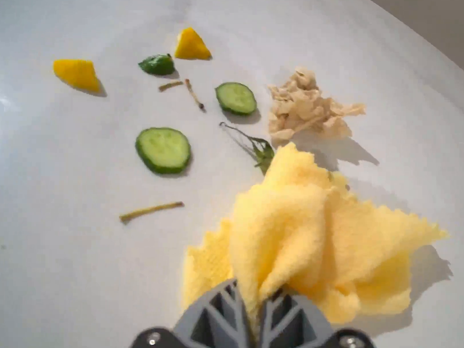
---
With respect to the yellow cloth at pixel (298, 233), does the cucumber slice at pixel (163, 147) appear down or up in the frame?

up

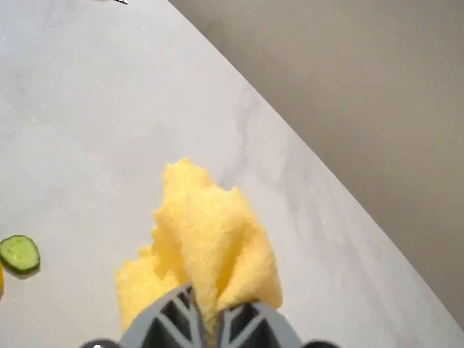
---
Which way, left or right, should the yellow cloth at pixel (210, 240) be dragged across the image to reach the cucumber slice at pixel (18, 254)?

left

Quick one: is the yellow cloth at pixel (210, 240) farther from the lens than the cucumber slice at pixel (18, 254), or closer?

closer

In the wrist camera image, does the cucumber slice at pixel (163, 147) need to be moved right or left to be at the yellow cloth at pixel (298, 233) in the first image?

right

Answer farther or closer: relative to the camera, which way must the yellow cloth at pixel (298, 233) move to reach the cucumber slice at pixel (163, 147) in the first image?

farther

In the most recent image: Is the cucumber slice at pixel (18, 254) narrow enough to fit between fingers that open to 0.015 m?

no

